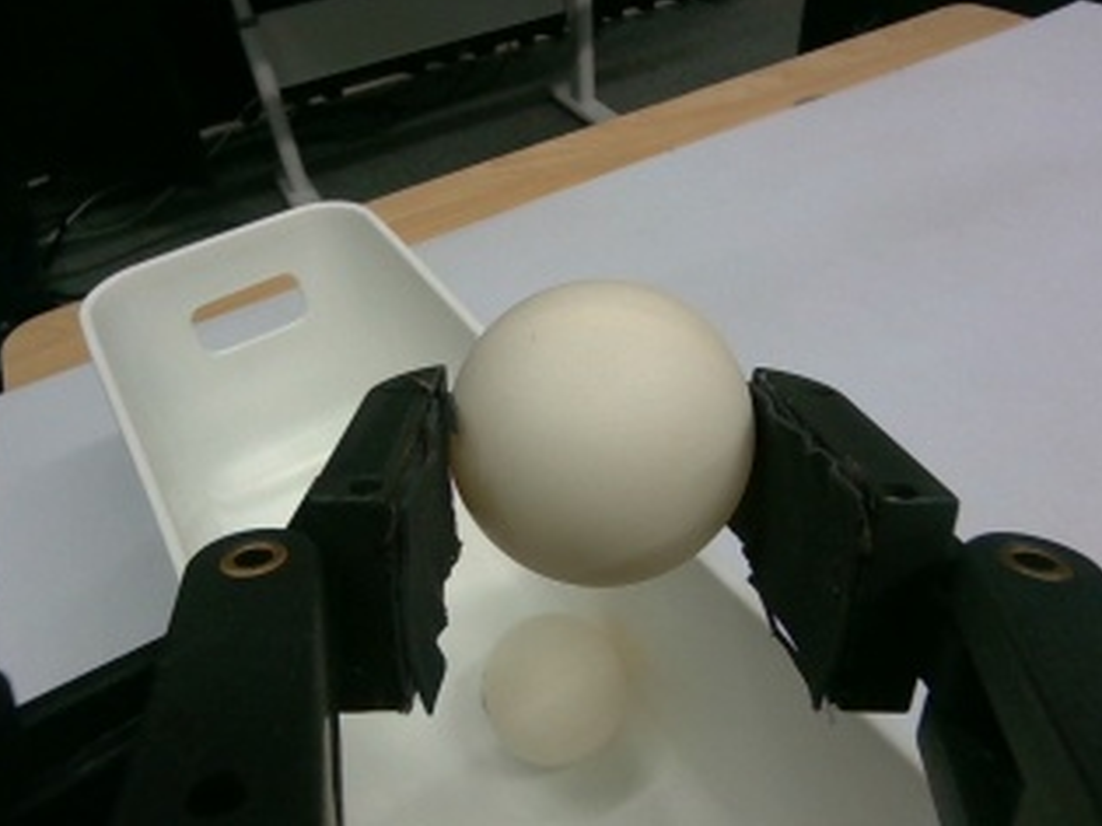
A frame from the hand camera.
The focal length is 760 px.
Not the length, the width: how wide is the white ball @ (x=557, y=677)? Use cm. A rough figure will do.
4 cm.
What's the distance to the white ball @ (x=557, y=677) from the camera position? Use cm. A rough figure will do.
23 cm.
